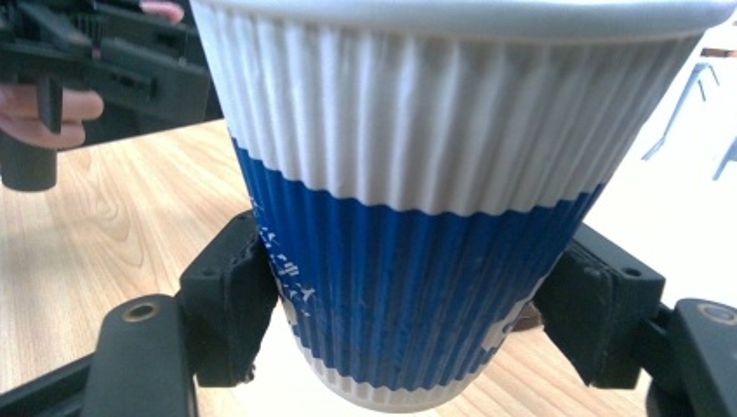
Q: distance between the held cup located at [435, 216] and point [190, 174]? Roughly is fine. Close to 38 cm.
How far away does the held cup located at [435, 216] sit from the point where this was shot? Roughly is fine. It's roughly 5 cm from the lens.
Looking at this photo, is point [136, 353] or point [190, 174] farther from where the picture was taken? point [190, 174]
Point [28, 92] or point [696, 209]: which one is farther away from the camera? Point [696, 209] is further.
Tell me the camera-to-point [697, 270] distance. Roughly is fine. That's 27 cm.
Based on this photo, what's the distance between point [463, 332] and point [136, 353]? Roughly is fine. I get 5 cm.
